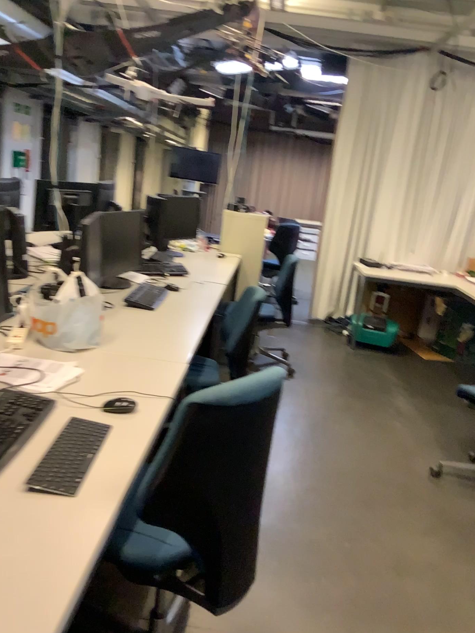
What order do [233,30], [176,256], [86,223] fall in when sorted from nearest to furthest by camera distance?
[86,223]
[233,30]
[176,256]

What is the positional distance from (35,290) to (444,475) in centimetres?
229

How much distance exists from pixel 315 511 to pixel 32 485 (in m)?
1.62

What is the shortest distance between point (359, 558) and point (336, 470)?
0.69 metres

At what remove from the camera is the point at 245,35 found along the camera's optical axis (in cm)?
283

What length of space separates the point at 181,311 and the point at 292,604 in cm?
144

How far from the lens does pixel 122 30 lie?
332 centimetres

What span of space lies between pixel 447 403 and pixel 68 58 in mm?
3542

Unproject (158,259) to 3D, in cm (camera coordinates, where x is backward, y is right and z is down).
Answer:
(-366, -53, -38)

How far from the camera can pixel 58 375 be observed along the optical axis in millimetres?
1803

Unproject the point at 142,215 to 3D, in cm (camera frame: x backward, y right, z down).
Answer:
(-369, -64, -68)

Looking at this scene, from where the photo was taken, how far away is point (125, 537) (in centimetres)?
137

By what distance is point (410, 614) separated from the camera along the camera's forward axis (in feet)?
6.43

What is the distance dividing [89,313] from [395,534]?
1.62m

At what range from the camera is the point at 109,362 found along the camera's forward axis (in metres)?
1.99

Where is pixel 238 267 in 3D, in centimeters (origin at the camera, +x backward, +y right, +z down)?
(-456, 1, -41)

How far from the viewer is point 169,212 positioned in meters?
4.52

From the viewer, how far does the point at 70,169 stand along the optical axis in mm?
3951

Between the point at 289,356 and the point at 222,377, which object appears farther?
the point at 289,356

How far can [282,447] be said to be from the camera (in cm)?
307

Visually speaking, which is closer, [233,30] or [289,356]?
[233,30]

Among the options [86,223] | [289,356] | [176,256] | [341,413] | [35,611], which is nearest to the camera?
[35,611]
